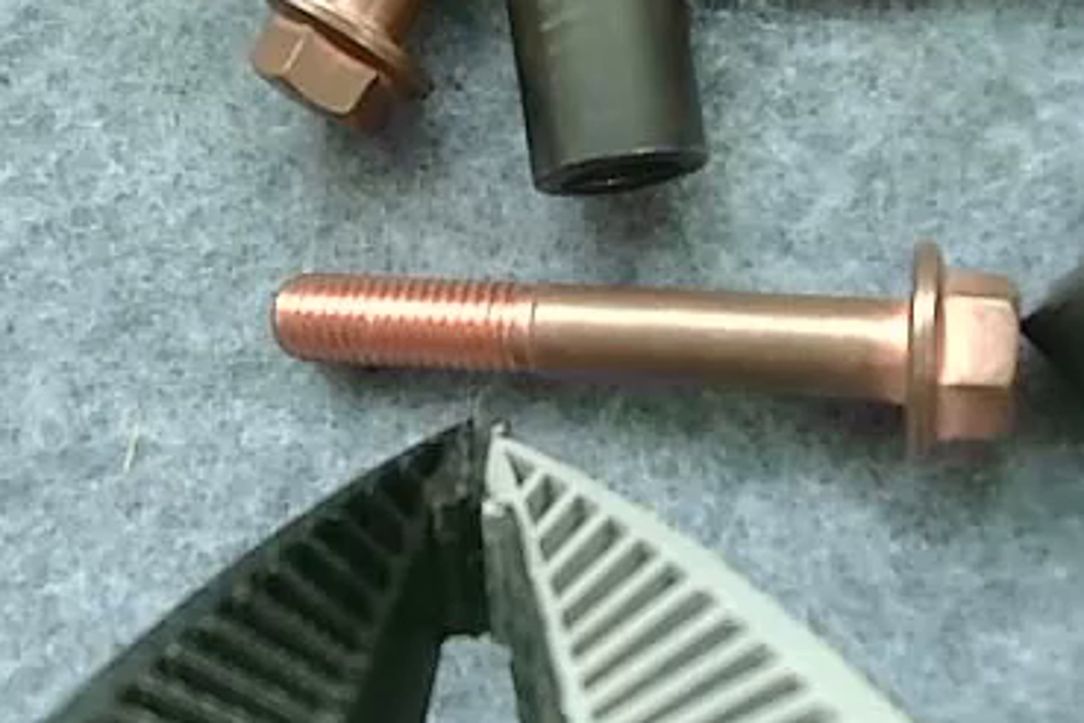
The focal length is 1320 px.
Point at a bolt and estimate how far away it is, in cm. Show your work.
Position in the image: (647, 333)
Edges: (406, 276), (1018, 357)
Size in pixels = sqrt((1018 - 406)**2 + (357 - 276)**2) = 617 px
True size ~ 6.2 cm
Depth = focal length * true size / size in pixels = 1320 * 6.2 / 617 = 13.3 cm
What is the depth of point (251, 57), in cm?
15.4
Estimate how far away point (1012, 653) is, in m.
0.130
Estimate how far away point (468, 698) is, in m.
0.142
